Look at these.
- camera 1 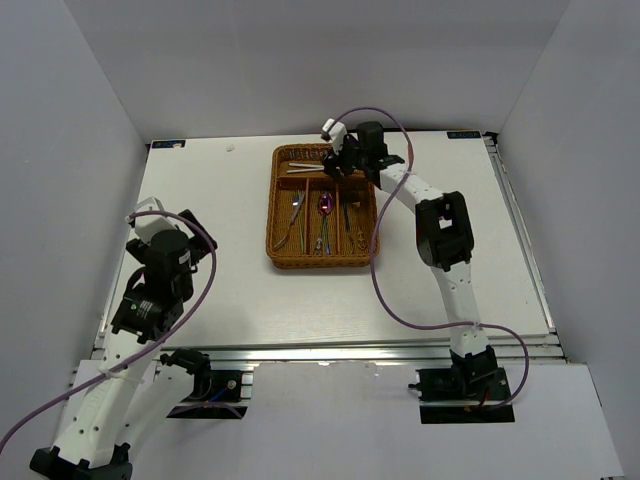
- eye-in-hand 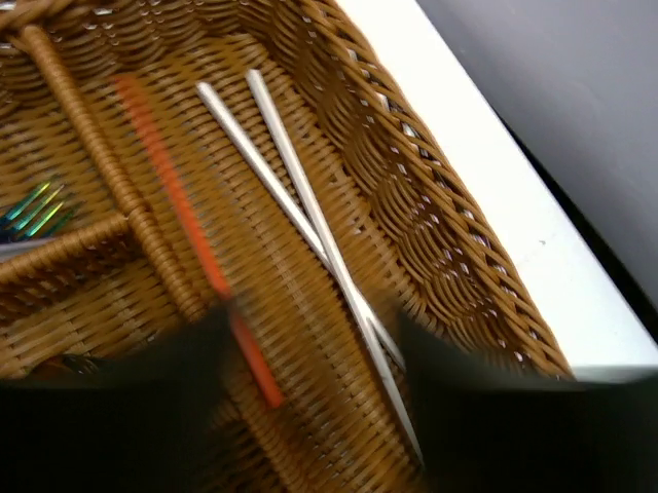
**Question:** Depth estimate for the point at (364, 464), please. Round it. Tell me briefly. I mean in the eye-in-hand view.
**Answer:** Approximately 0.20 m.

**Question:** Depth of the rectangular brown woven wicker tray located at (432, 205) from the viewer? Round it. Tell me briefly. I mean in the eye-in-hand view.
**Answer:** About 0.19 m from the camera.

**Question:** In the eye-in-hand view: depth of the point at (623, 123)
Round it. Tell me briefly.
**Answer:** 0.24 m from the camera.

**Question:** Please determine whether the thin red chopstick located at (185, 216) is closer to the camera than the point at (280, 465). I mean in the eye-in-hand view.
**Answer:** Nope

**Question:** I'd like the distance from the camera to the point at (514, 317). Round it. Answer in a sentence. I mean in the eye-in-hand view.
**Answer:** It's about 0.18 m away.

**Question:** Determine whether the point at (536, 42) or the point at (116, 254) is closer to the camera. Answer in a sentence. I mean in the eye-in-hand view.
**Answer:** The point at (116, 254) is nearer the lens.

